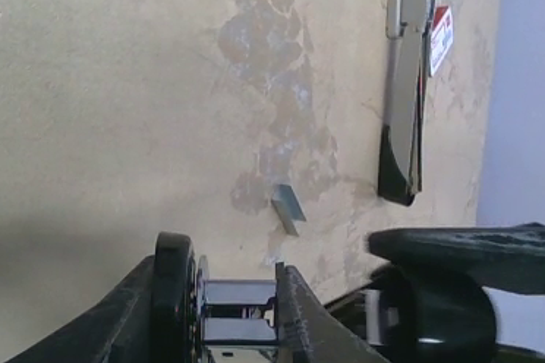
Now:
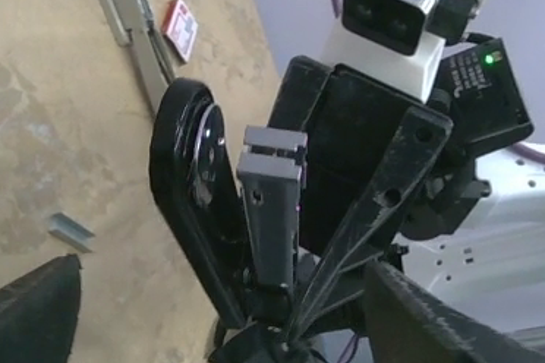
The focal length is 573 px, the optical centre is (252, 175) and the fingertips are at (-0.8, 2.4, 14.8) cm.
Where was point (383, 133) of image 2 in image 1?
out of view
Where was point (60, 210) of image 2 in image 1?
[288, 182]
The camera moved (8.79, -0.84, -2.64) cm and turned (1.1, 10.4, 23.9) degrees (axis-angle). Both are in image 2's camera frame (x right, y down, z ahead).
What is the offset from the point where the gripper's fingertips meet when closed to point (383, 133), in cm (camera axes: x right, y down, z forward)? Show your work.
In image 1: out of view, so can't triangulate
Estimated depth ≈ 28.8 cm
Right of the camera = (x - centre x) * depth / focal length = (383 - 252) * 28.8 / 573 = 6.6 cm
Down from the camera = (y - centre y) * depth / focal length = (133 - 175) * 28.8 / 573 = -2.1 cm
Offset = (right, down, depth) - fingertips = (6.6, -2.1, 28.8) - (-0.8, 2.4, 14.8) = (7.4, -4.5, 14.0) cm
Would the fingertips close on that exact spot? no
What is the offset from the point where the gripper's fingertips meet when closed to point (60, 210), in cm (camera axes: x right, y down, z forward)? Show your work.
In image 1: (288, 182)
Lens distortion: small
Without the rotation = (288, 182) rotated by (-1.1, -10.4, -23.9) degrees = (189, 199)
Parallax in x = 189 - 60 = 129 px
Pixels from centre = 189 - 252 = -63 px
Depth = (focal length * move right - pixels from centre * move ahead) / parallax = (573 * 8.79 - (-63) * (-2.64)) / 129 = (5036.67 - 166.32) / 129 = 4870.35 / 129 = 37.8 cm
Right of the camera = (x - centre x) * depth / focal length = (60 - 252) * 37.8 / 573 = -12.7 cm
Down from the camera = (y - centre y) * depth / focal length = (210 - 175) * 37.8 / 573 = 2.3 cm
Offset = (right, down, depth) - fingertips = (-12.7, 2.3, 37.8) - (-0.8, 2.4, 14.8) = (-11.9, -0.1, 23.0) cm
Would the fingertips close on that exact spot? no
